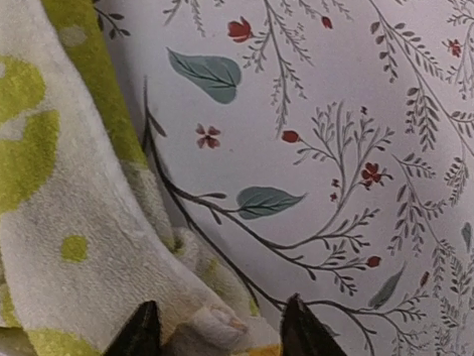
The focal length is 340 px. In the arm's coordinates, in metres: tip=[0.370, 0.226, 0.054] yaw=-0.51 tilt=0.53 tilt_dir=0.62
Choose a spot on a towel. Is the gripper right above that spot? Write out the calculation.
Towel: pixel (34, 235)
Spot straight below the gripper: (210, 299)
Offset right in the picture ≈ -0.057 m
Offset up in the picture ≈ 0.023 m
Picture right, in the arm's axes = (cos(yaw), sin(yaw)) = (cos(-0.51), sin(-0.51)) = (0.873, -0.488)
Picture up, in the arm's axes = (-sin(yaw), cos(yaw)) = (0.488, 0.873)
Move = offset right × picture right + offset up × picture up = -0.057 × (0.873, -0.488) + 0.023 × (0.488, 0.873) = (-0.039, 0.048) m
Goal = tip + move = (0.370, 0.226) + (-0.039, 0.048) = (0.331, 0.274) m
Length of the move = √((-0.039)² + 0.048²) = 0.062 m
Lined up (within 0.02 m)? 0.062 ≥ 0.02, so no
